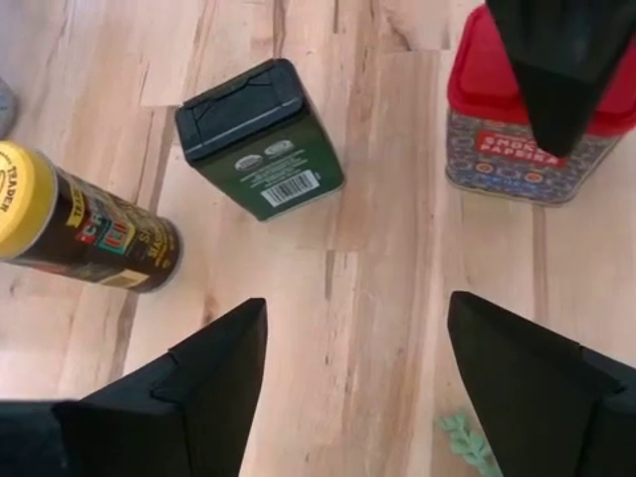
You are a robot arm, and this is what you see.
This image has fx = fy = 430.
The depth of pixel (x=175, y=28) is 12.4 inches.
Seen from the camera, pixel (x=284, y=322) lies at a depth of 9.3 inches.
Seen from the camera, pixel (x=179, y=202) lies at a depth of 10.8 inches.
Going straight from pixel (x=551, y=162) to pixel (x=175, y=28) covers 10.8 inches.
The range from the camera to pixel (x=342, y=186) is 9.7 inches.
The distance between the camera and pixel (x=334, y=357) comes out to 8.8 inches.
The distance from pixel (x=284, y=322) to pixel (x=342, y=186) is 3.3 inches.
